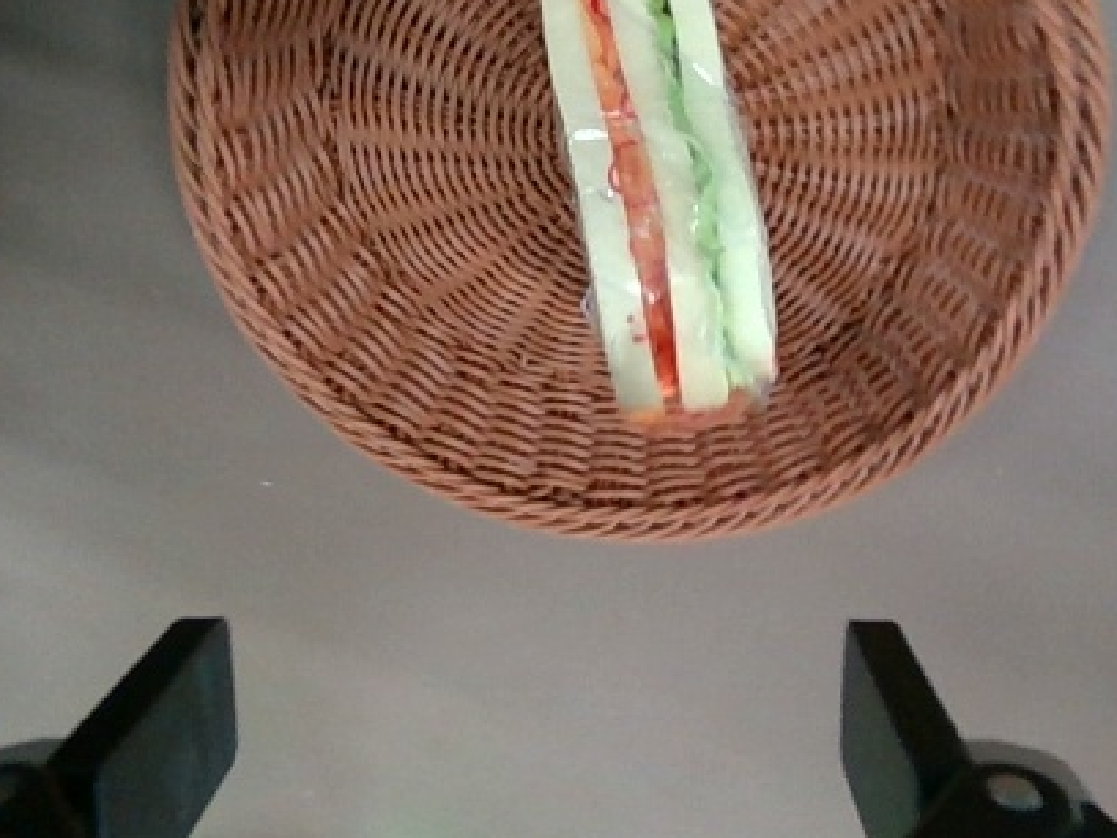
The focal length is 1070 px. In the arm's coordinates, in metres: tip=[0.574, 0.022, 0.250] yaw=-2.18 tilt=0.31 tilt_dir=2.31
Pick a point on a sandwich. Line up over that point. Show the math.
Sandwich: at (655, 171)
Going straight down, the gripper lands at: (614, 247)
Error right in the image ≈ 0.010 m
Error up in the image ≈ 0.018 m
Image right, in the arm's axes = (cos(yaw), sin(yaw)) = (cos(-2.18), sin(-2.18)) = (-0.572, -0.820)
Image up, in the arm's axes = (-sin(yaw), cos(yaw)) = (0.820, -0.572)
Move = error right × image right + error up × image up = 0.010 × (-0.572, -0.820) + 0.018 × (0.820, -0.572) = (0.009, -0.018) m
Goal = tip + move = (0.574, 0.022) + (0.009, -0.018) = (0.583, 0.004) m
Length of the move = √(0.009² + (-0.018)²) = 0.02012 m
Lined up before the move (within 0.02 m)? 0.02012 ≥ 0.02, so no
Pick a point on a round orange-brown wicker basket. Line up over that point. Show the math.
Round orange-brown wicker basket: at (376, 119)
Going straight down, the gripper lands at: (614, 247)
Error right in the image ≈ -0.091 m
Error up in the image ≈ 0.008 m
Image right, in the arm's axes = (cos(yaw), sin(yaw)) = (cos(-2.18), sin(-2.18)) = (-0.572, -0.820)
Image up, in the arm's axes = (-sin(yaw), cos(yaw)) = (0.820, -0.572)
Move = error right × image right + error up × image up = -0.091 × (-0.572, -0.820) + 0.008 × (0.820, -0.572) = (0.059, 0.070) m
Goal = tip + move = (0.574, 0.022) + (0.059, 0.070) = (0.633, 0.092) m
Length of the move = √(0.059² + 0.070²) = 0.092 m
Lined up before the move (within 0.02 m)? 0.092 ≥ 0.02, so no
